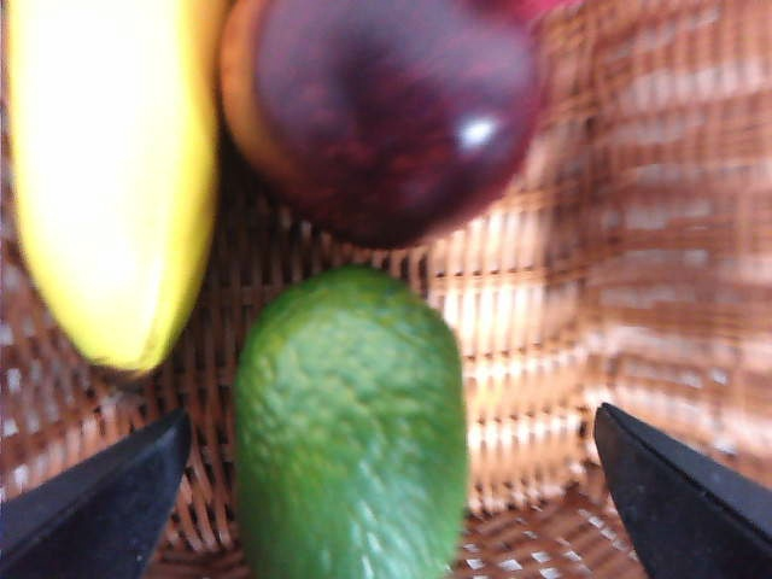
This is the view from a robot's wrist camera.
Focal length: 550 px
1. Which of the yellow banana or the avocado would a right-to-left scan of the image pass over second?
The yellow banana.
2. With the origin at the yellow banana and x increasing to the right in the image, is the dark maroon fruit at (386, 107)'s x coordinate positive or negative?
Positive.
